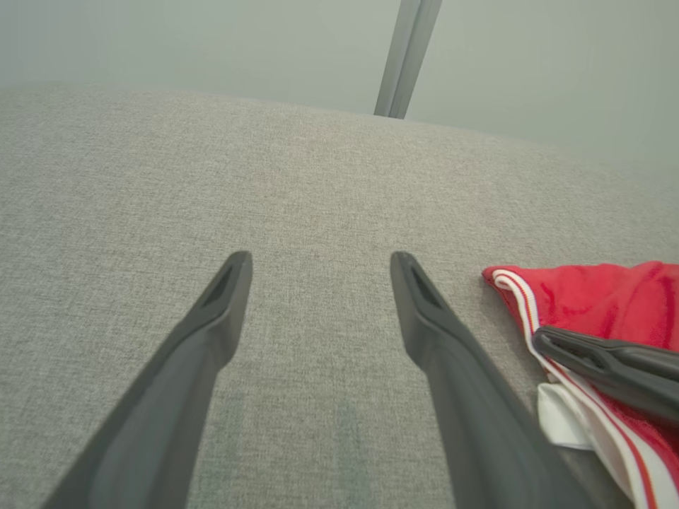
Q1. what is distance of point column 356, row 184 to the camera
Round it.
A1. 11 inches

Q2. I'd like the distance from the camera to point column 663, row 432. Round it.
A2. 6 inches

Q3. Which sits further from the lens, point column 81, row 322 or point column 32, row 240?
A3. Point column 32, row 240

